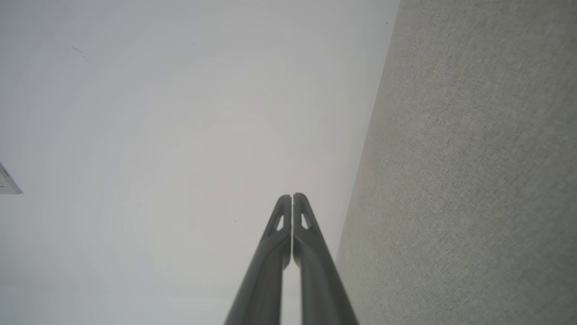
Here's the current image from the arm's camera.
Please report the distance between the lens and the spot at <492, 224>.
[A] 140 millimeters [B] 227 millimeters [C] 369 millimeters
[A] 140 millimeters
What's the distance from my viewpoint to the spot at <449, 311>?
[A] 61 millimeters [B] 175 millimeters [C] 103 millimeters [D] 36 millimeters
[B] 175 millimeters
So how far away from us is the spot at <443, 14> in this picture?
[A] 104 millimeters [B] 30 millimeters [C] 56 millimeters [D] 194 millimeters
[D] 194 millimeters
